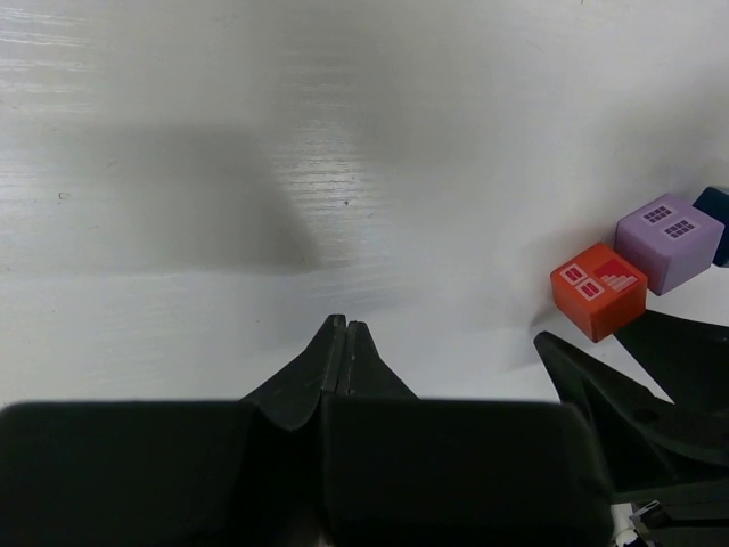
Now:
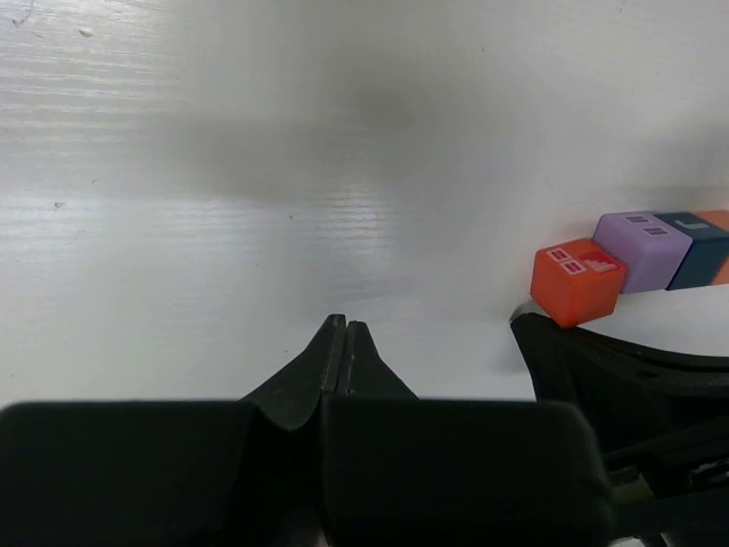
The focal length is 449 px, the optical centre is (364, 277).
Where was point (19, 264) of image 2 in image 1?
[16, 274]
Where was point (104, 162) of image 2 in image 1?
[128, 140]
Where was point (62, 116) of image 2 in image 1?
[73, 78]
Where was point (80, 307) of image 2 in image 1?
[93, 320]
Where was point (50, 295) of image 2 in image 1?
[56, 309]
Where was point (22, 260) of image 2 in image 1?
[19, 268]
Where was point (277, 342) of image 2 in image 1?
hidden
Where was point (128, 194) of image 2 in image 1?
[158, 180]
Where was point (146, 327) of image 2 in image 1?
[172, 337]
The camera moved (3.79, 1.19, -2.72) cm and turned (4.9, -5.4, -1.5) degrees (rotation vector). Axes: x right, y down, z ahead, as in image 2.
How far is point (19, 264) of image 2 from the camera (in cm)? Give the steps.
In image 1: (16, 274)
Lens distortion: small
Without the rotation = (16, 274) rotated by (-4.9, 5.4, 1.5) degrees = (78, 303)
Disparity in x = 78 - 19 = 59 px
Pixels from centre = 78 - 364 = -286 px
Depth = (focal length · move right - pixels from centre · move ahead) / disparity = (449 · 3.79 - (-286) · (-2.72)) / 59 = (1701.71 - 777.92) / 59 = 923.79 / 59 = 15.7 cm
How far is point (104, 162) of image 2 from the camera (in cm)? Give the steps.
In image 1: (128, 140)
Lens distortion: small
Without the rotation = (128, 140) rotated by (-4.9, 5.4, 1.5) degrees = (187, 181)
Disparity in x = 187 - 104 = 83 px
Pixels from centre = 187 - 364 = -177 px
Depth = (focal length · move right - pixels from centre · move ahead) / disparity = (449 · 3.79 - (-177) · (-2.72)) / 83 = (1701.71 - 481.44) / 83 = 1220.27 / 83 = 14.7 cm
